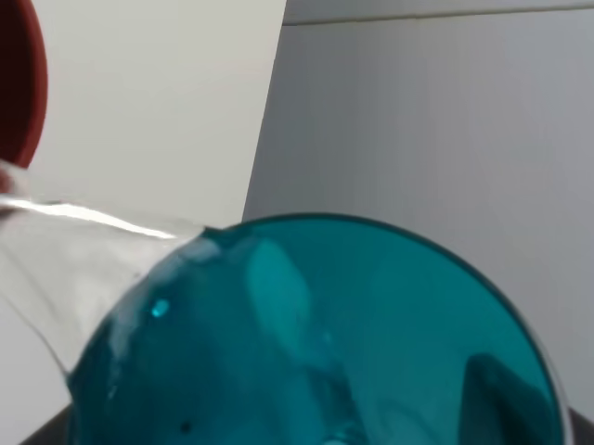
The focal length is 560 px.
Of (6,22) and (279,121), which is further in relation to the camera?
(279,121)

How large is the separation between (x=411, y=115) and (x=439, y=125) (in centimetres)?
2.4

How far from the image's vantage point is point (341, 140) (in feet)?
1.548

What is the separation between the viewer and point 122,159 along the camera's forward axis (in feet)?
0.931

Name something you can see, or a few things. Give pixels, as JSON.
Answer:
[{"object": "teal cup", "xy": [316, 344]}]

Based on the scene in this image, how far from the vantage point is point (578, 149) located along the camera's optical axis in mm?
402

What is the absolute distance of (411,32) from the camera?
0.456 meters

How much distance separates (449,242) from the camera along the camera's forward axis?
0.431 m

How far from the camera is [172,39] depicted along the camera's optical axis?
0.301 meters

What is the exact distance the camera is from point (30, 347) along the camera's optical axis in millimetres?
254

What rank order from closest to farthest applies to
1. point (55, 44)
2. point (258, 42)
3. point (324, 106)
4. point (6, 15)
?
point (6, 15)
point (55, 44)
point (258, 42)
point (324, 106)

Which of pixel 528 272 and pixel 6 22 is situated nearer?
pixel 6 22

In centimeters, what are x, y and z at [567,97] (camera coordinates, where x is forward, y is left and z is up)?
(40.8, -19.1, 9.0)

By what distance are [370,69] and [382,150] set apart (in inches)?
2.71

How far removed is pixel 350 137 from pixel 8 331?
11.93 inches

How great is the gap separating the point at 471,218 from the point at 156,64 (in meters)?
0.254

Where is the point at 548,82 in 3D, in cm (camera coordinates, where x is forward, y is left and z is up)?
(41.3, -18.0, 10.3)

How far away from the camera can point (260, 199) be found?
500mm
